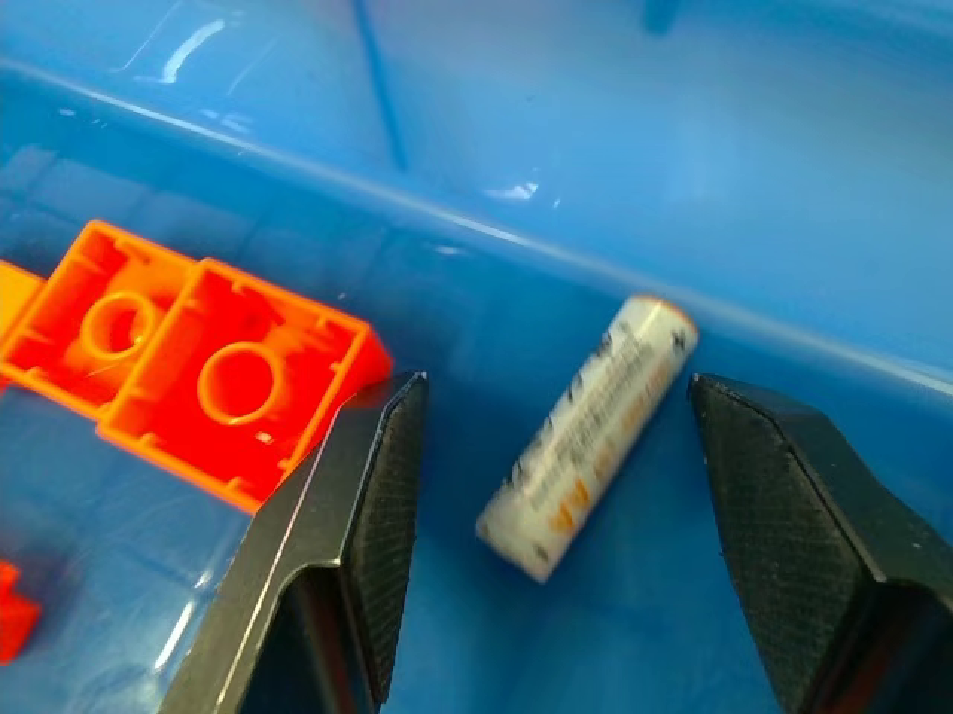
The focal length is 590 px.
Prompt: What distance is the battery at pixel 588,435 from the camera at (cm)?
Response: 9.5 cm

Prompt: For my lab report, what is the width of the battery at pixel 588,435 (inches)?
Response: 0.6 in

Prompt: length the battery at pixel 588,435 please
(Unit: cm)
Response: 5.0 cm

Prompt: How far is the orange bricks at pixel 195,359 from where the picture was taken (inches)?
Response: 4.0 in

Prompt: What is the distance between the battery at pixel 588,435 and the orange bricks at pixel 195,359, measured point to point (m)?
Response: 0.069 m

